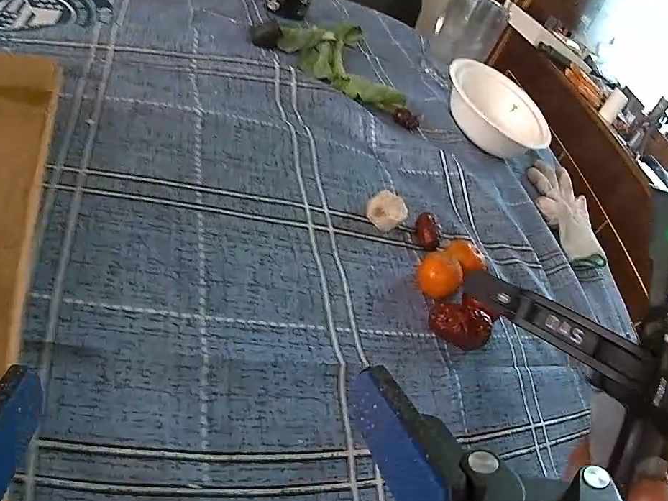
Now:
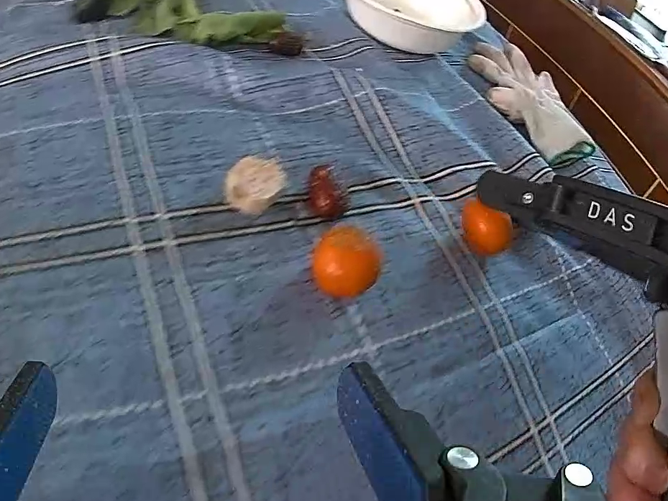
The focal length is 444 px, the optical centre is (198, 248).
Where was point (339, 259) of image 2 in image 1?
[436, 272]
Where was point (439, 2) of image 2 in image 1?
[517, 119]
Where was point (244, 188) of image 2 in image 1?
[384, 209]
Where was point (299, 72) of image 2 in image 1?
[415, 143]
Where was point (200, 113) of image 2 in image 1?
[351, 150]
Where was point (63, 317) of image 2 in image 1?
[260, 254]
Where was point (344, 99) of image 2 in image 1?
[443, 173]
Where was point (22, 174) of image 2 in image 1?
[226, 147]
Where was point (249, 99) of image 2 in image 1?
[381, 151]
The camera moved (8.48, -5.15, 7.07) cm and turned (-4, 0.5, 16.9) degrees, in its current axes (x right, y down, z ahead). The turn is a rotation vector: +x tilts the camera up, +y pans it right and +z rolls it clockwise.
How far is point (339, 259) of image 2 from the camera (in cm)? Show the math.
Match in image 1: (436, 272)
Lens distortion: too large to triangulate
Estimated depth ≈ 17.5 cm
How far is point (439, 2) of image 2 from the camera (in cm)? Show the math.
Match in image 1: (517, 119)
Lens distortion: too large to triangulate
Estimated depth ≈ 34.7 cm
